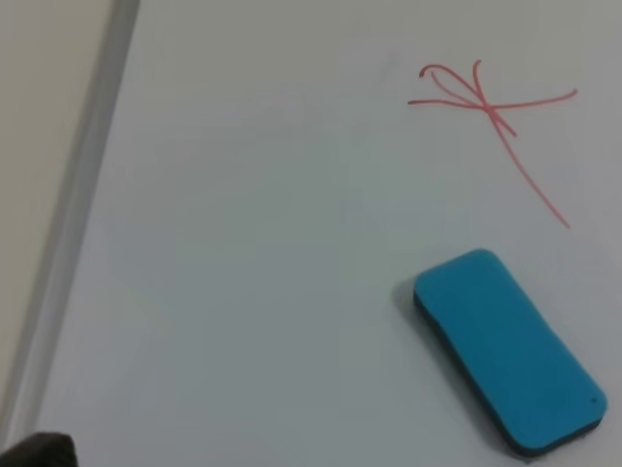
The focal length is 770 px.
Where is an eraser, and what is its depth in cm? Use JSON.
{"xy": [510, 352], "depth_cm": 36.9}
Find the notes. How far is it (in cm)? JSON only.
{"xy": [492, 116], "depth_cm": 44.9}
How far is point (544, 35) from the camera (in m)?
0.473
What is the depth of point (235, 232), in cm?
42.6
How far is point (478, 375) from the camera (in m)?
0.366
